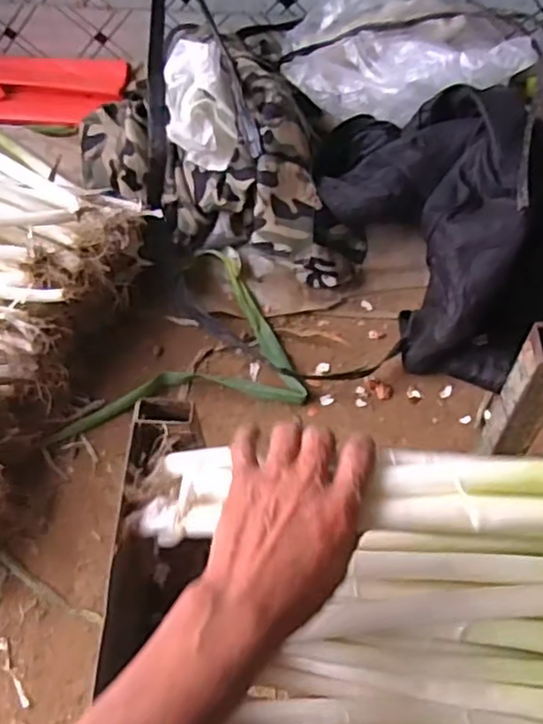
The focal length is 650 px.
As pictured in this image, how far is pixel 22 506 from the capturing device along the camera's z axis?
0.753 meters

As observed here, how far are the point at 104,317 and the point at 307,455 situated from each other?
1.775 ft

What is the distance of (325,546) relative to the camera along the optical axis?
0.375 m

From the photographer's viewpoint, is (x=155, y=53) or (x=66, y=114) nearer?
(x=155, y=53)

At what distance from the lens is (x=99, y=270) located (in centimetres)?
81.5

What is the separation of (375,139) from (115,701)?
2.505 feet

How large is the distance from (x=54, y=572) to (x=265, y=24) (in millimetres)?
889

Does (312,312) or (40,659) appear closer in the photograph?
(40,659)

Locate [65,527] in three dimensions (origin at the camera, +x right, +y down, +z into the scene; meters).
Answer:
(-0.237, 0.190, 0.749)

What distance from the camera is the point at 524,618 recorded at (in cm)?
47.9

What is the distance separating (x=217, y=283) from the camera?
942mm

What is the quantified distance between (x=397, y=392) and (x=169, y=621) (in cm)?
56.4

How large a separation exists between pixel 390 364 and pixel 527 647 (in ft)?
1.465

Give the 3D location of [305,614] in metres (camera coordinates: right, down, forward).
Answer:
(0.019, 0.142, 0.367)

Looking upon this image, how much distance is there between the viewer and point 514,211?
0.736m

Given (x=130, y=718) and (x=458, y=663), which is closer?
(x=130, y=718)

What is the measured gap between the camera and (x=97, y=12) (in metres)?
1.077

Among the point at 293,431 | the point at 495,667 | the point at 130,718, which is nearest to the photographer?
the point at 130,718

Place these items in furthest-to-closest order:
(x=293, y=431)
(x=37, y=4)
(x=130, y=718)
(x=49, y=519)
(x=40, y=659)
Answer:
1. (x=37, y=4)
2. (x=49, y=519)
3. (x=40, y=659)
4. (x=293, y=431)
5. (x=130, y=718)

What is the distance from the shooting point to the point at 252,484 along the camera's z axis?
0.401 meters

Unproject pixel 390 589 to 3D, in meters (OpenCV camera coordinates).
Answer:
(0.092, 0.174, 0.501)

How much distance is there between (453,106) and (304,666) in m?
0.683

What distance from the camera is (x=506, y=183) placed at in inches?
30.15
